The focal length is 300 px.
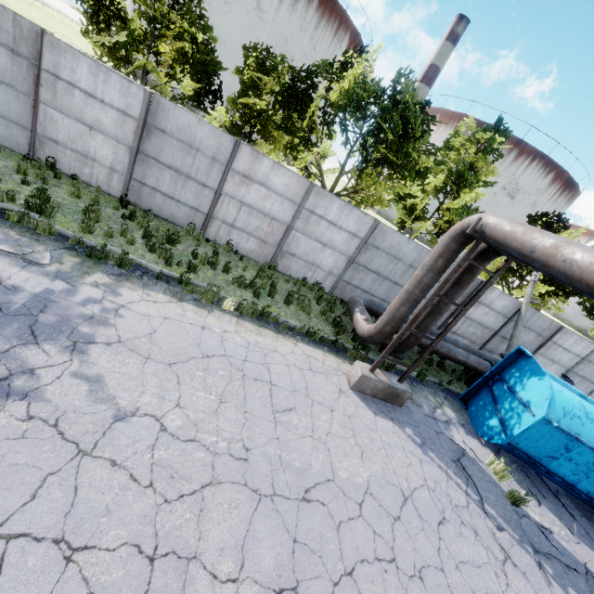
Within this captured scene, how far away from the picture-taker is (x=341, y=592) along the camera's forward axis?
4.03 metres

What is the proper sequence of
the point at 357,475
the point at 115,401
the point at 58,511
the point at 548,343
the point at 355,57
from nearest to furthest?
the point at 58,511, the point at 115,401, the point at 357,475, the point at 355,57, the point at 548,343

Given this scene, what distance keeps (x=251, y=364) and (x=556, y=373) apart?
60.3ft

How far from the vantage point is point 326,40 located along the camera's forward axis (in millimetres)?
61344

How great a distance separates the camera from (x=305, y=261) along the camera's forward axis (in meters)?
12.3

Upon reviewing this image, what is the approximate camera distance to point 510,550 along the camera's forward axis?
19.9 feet

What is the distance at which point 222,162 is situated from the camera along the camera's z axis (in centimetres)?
1029

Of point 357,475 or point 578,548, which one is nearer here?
point 357,475

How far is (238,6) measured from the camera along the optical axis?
54.3 meters

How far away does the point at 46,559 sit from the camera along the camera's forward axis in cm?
300

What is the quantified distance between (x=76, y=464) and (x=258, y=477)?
2.52 m

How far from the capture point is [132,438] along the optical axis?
433 cm

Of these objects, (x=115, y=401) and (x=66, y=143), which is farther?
(x=66, y=143)

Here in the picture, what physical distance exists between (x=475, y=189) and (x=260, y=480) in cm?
1941

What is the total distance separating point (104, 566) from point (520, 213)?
3814 inches

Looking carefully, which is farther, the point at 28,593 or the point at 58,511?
the point at 58,511

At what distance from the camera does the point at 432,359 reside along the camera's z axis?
1186 centimetres

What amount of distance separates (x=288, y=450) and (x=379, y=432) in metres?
2.77

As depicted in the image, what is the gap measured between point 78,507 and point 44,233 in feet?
20.8

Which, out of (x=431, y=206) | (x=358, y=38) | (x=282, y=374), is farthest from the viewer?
(x=431, y=206)

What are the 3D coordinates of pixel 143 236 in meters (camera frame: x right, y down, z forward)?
(-4.70, -1.86, 9.08)

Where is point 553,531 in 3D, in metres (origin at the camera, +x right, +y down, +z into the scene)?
(6.34, 5.79, 7.34)

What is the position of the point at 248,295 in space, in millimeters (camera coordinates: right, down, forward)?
(-1561, -45, 9516)
